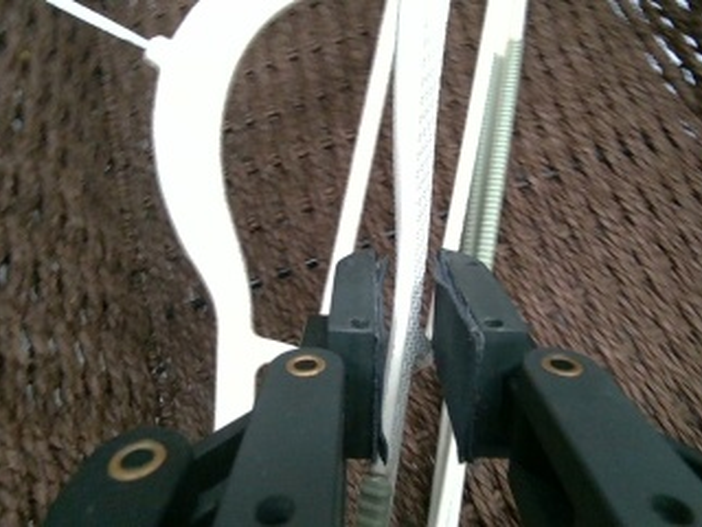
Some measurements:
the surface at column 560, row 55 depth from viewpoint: 22.4 centimeters
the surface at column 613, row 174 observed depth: 20.3 centimeters
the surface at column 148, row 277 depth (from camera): 20.0 centimeters
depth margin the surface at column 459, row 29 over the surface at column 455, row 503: 6.7 centimeters
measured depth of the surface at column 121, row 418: 15.1 centimeters
